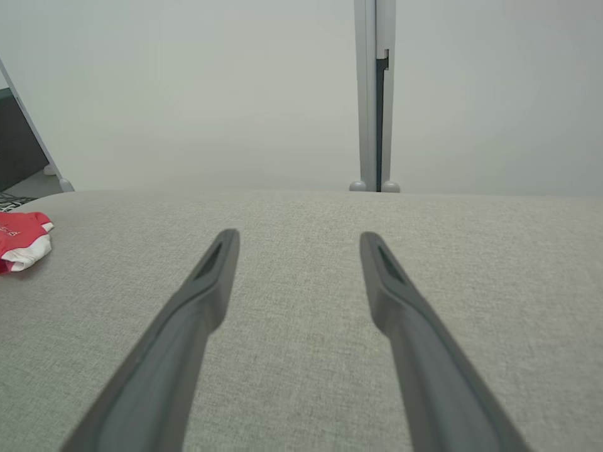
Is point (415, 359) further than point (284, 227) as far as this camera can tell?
No

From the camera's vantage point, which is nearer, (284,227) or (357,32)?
(284,227)

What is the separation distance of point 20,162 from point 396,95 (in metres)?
2.070

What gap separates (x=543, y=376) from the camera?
0.544 feet

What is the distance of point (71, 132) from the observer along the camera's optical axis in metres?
0.874

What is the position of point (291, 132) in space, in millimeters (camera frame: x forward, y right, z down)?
(677, -23, -207)

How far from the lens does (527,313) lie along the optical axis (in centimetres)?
20.2

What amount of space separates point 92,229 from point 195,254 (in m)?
0.187

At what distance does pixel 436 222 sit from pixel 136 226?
1.147 feet

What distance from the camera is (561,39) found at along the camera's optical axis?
453 mm

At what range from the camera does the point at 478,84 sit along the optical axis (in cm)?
52.2

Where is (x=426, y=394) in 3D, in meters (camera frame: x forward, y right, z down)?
(0.061, 0.025, 0.034)

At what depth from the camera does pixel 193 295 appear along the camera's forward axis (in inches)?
3.07

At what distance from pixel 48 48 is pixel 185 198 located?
0.686 m

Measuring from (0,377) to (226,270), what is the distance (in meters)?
0.251

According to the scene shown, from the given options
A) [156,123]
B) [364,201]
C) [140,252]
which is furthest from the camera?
[156,123]

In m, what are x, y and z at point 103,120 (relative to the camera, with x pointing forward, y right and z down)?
(0.815, -0.534, -0.286)

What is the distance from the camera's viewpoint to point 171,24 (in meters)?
0.628

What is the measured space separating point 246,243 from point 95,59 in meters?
0.736

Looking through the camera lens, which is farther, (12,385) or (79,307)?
(79,307)

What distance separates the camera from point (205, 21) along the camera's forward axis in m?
0.606

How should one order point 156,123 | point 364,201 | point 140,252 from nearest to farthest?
1. point 140,252
2. point 364,201
3. point 156,123

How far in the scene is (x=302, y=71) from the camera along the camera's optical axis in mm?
603
